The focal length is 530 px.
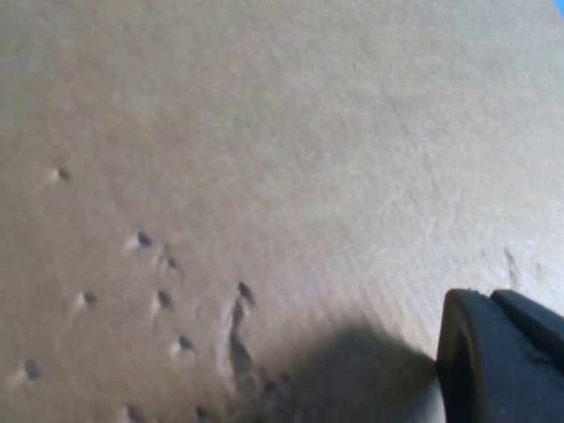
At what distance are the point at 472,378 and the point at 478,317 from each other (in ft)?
0.062

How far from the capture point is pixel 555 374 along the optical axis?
0.265 feet

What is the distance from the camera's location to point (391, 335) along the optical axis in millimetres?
119

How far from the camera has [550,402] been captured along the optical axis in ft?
0.234

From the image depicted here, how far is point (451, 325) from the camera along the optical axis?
0.107 metres

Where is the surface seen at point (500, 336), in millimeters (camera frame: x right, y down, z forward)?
(38, 20, 93)

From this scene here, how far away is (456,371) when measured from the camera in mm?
102

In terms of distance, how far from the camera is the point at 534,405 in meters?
0.070

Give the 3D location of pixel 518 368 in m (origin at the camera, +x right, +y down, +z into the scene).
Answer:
(0.037, 0.023, 0.082)

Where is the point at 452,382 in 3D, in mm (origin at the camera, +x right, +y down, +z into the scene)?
(35, 32, 106)

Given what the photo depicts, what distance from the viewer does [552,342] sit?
9.0 cm

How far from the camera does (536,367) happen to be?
0.270ft

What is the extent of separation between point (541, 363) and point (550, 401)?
0.043 ft

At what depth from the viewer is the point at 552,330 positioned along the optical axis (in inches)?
3.65
